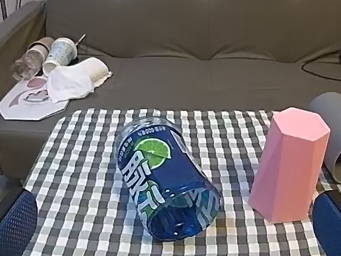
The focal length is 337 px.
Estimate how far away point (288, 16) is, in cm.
110.3
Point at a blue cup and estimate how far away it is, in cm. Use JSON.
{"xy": [167, 181], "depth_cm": 25.6}
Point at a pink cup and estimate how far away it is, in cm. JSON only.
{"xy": [288, 165], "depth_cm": 26.6}
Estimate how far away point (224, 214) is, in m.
0.302
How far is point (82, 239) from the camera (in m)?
0.269
